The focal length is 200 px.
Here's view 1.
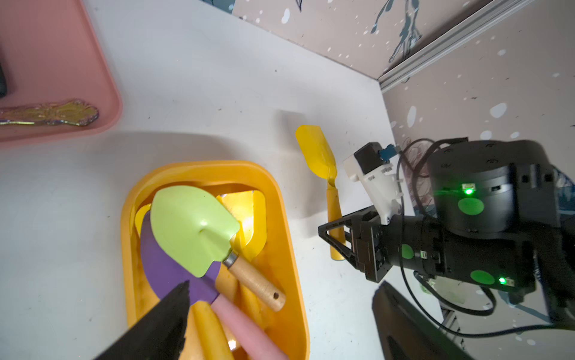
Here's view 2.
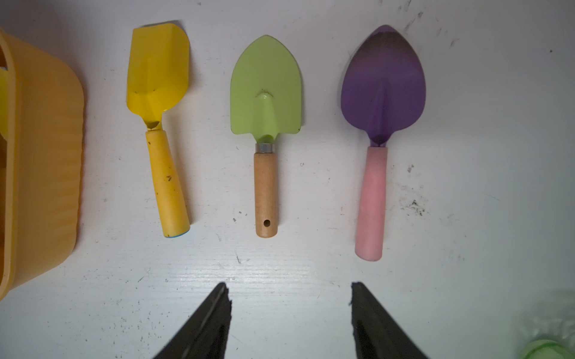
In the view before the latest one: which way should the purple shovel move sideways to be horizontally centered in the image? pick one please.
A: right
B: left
A
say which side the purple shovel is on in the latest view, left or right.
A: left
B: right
B
